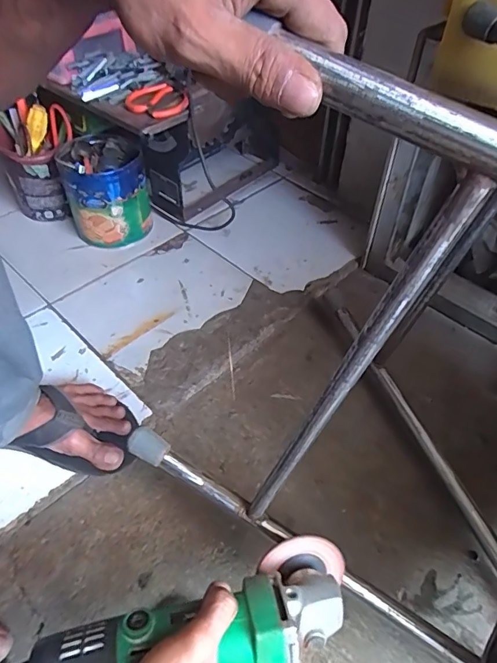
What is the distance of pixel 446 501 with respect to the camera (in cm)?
57.2

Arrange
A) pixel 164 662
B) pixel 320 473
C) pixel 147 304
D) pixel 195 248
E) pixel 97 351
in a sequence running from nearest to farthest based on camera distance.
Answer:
1. pixel 164 662
2. pixel 320 473
3. pixel 97 351
4. pixel 147 304
5. pixel 195 248

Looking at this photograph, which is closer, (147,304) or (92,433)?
(92,433)

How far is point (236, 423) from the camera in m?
0.650

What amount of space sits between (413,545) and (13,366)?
498mm

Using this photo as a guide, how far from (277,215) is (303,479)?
22.00 inches

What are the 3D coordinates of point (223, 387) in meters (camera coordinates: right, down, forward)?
(-0.039, 0.085, 0.695)

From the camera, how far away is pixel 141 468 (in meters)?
0.602

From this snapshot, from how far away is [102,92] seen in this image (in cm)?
73.6

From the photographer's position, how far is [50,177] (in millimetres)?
830

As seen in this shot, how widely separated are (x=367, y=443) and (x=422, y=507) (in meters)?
0.104

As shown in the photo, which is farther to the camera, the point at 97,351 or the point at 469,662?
the point at 97,351

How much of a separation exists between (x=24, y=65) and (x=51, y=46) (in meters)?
0.031

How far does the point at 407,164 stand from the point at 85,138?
568 millimetres

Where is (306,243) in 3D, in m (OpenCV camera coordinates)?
(0.113, -0.172, 0.890)

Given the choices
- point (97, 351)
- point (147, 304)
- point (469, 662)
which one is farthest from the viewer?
point (147, 304)

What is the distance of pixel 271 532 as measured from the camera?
0.465 m

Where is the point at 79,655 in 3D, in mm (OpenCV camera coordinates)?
(-128, 244, 343)

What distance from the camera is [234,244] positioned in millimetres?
881

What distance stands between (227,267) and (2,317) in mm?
474

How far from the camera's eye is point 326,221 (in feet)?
3.078

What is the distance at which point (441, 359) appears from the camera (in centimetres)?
72.9
